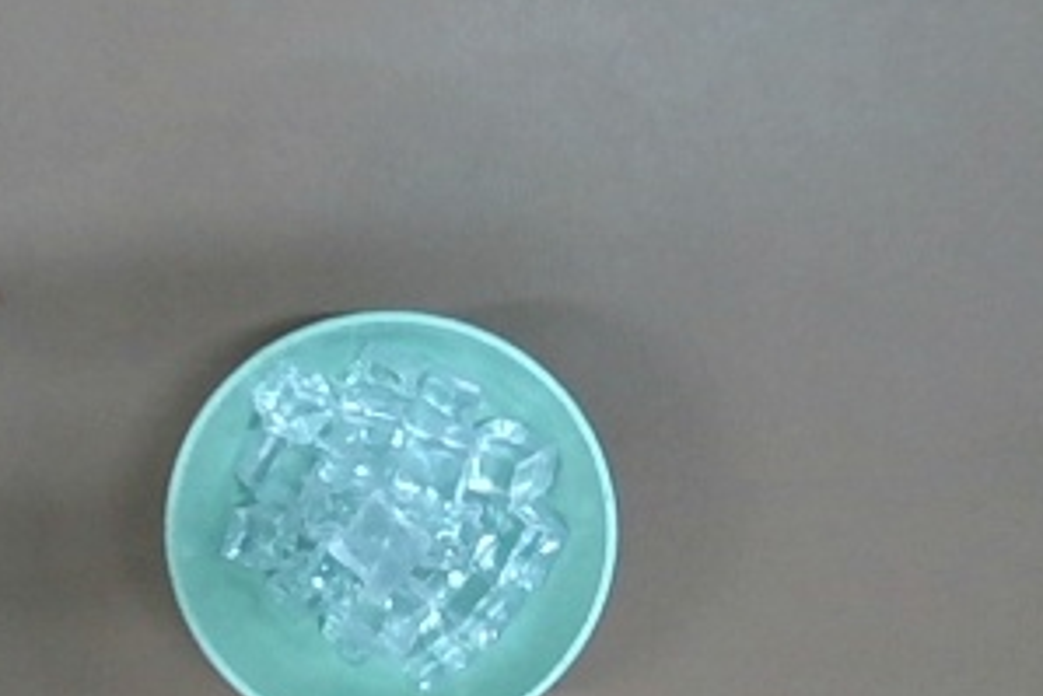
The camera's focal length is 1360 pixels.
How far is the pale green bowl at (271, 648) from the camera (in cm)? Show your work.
Actual size ≈ 13.4 cm
Opposite edges: (166, 529), (614, 529)
Size in the image = 614 − 166 = 448 px
Depth = focal length × actual size / size in the image = 1360 × 13.4 / 448 = 40.7 cm
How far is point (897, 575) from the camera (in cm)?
45.6
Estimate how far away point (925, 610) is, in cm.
45.7
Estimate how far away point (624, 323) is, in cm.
44.9
